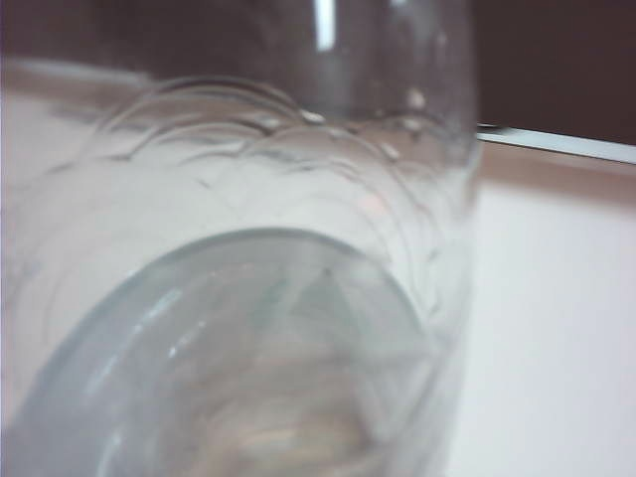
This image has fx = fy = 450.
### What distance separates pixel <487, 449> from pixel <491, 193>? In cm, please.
About 24.2 centimetres, straight-line.

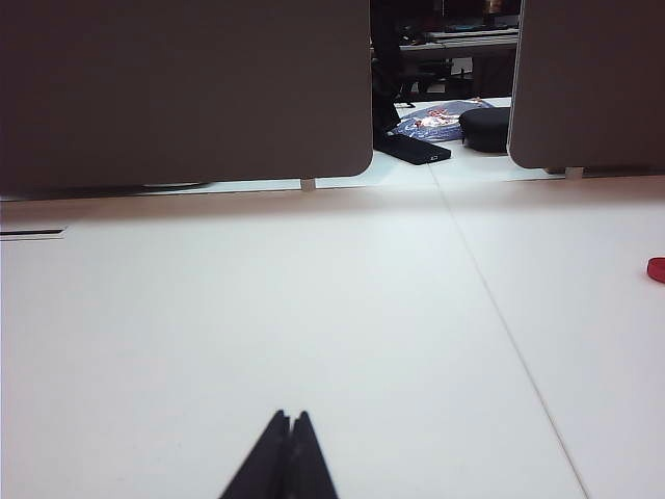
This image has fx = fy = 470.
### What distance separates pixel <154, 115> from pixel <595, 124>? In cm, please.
About 61.2 centimetres, straight-line.

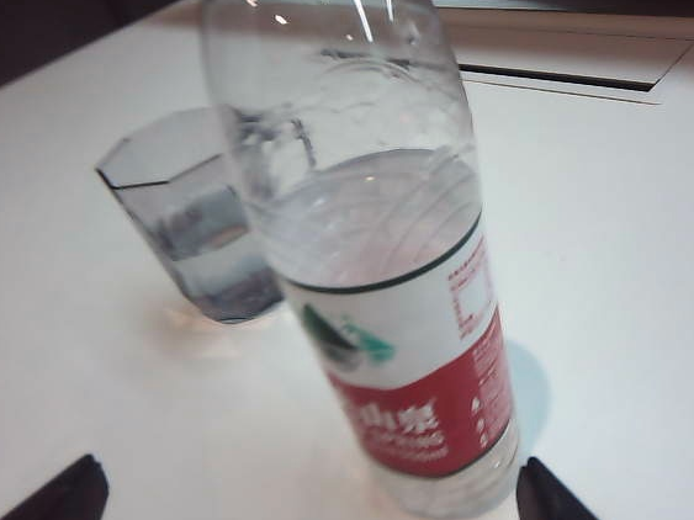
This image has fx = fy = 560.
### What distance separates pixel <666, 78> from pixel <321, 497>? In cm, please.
About 37.8 centimetres, straight-line.

